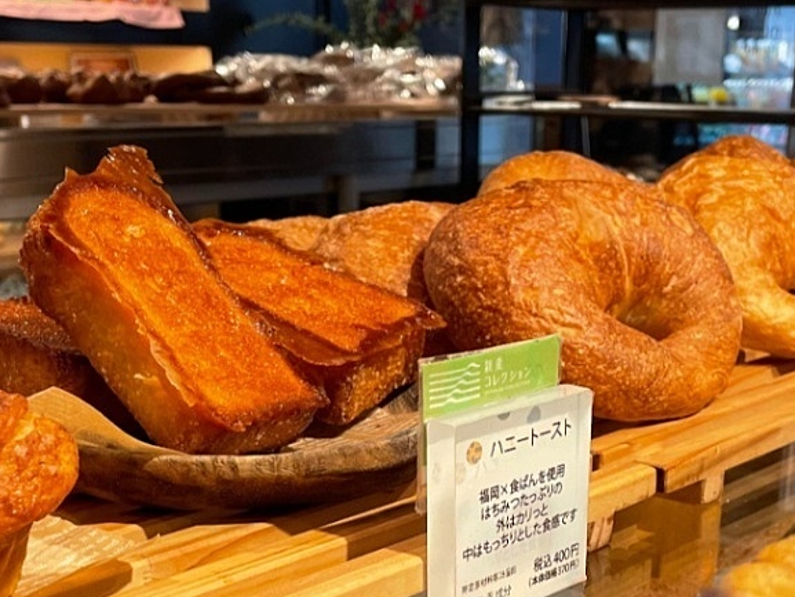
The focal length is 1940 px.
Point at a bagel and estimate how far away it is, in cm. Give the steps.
Position in the image: (591, 290)
Endpoints: (437, 229), (737, 349)
Size in pixels = sqrt((737 - 437)^2 + (349 - 229)^2) = 323 px
Actual size: about 13.8 cm
Distance = focal length * actual size / size in pixels = 1940 * 13.8 / 323 = 82.9 cm
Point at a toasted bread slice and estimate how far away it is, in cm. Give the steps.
Position in the image: (159, 316)
Endpoints: (57, 189), (269, 447)
Size in pixels = sqrt((269 - 57)^2 + (447 - 189)^2) = 334 px
Actual size: about 11.8 cm
Distance = focal length * actual size / size in pixels = 1940 * 11.8 / 334 = 68.5 cm
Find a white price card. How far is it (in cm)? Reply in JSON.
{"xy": [507, 505], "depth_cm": 69.8}
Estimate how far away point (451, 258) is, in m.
0.81
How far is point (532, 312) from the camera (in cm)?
79.2
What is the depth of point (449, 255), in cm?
81.4
